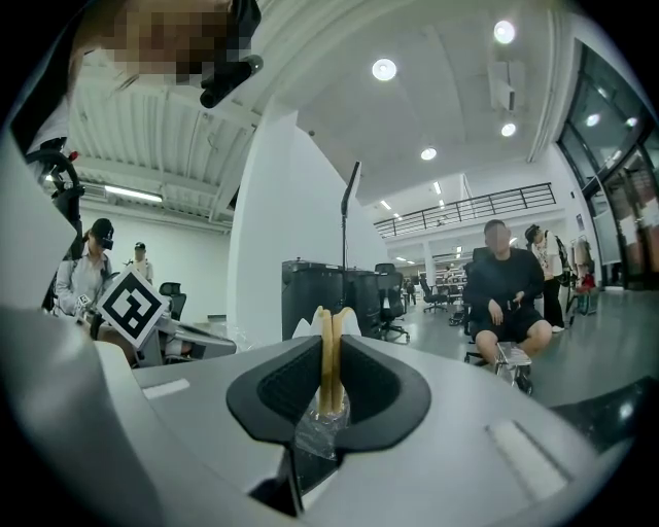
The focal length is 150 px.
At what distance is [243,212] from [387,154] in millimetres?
5908

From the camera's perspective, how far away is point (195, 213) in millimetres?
2938

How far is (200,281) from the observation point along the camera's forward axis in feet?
9.862

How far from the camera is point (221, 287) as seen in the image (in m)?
3.372

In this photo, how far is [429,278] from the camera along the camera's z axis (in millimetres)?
4783

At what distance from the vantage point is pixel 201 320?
290.1cm

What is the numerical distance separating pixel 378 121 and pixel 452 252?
16.767ft

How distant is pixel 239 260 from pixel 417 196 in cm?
696.9

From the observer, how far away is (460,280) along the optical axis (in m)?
4.271

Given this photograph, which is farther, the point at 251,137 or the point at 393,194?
the point at 393,194

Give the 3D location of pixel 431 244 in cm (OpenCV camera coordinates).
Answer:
(362.6, -59.2, 505.0)

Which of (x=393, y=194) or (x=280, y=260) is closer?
(x=280, y=260)

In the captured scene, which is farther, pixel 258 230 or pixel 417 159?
pixel 417 159

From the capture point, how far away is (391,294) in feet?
7.009

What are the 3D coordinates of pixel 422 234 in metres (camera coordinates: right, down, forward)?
(3.254, -0.955, 5.066)

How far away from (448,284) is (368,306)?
170.76 inches

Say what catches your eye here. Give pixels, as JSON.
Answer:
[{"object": "seated person", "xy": [505, 288]}]

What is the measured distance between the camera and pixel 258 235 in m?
0.728
